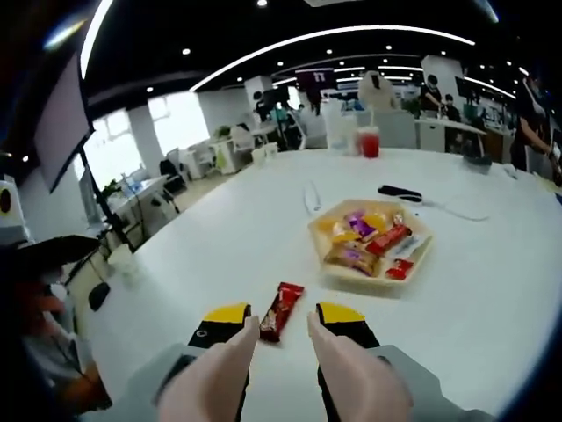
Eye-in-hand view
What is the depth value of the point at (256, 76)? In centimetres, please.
Approximately 476 centimetres
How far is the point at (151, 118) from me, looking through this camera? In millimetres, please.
Approximately 3339 millimetres
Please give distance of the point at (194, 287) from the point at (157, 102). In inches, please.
Approximately 214 inches
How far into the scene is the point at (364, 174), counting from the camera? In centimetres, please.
Approximately 55 centimetres
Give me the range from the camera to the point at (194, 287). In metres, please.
Approximately 0.29 metres
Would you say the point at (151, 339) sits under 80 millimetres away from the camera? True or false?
False
